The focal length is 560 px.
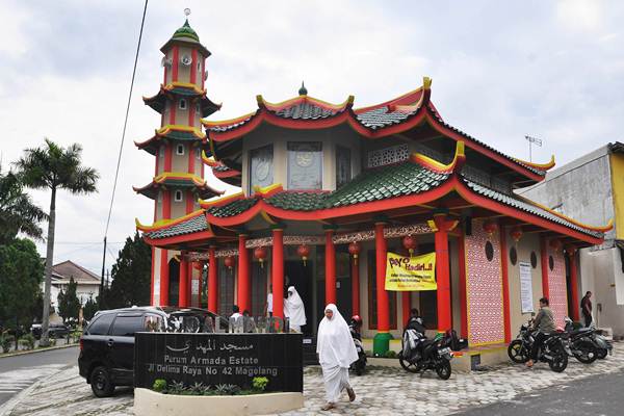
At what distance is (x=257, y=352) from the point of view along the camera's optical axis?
8.99 metres

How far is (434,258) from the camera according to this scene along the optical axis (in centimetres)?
1251

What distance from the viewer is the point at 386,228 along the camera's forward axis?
13.7m

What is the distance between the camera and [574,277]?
19.6m

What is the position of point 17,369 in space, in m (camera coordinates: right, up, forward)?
(-10.34, -5.67, 19.55)

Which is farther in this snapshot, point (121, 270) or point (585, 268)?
point (121, 270)

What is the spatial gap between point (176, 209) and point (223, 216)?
51.2 feet

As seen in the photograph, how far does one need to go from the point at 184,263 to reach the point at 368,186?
27.4ft

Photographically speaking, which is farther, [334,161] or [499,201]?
[334,161]

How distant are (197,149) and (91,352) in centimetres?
2029

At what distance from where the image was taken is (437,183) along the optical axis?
11703 millimetres

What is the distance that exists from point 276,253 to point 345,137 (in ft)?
13.0

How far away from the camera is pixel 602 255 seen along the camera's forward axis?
70.8 feet

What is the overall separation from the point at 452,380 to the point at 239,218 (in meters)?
6.56

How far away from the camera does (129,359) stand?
36.0ft

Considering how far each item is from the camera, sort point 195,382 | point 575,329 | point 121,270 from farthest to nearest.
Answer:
1. point 121,270
2. point 575,329
3. point 195,382

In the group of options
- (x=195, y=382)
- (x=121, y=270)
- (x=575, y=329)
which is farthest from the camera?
(x=121, y=270)

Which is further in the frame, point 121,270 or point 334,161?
point 121,270

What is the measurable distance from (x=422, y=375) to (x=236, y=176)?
10326mm

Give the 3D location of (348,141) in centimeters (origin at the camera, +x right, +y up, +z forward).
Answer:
(105, 189, 1591)

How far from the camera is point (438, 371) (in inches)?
441

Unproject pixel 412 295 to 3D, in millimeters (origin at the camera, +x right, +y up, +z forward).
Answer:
(2643, -2314, 14672)

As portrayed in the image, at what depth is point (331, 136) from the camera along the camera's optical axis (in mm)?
15422
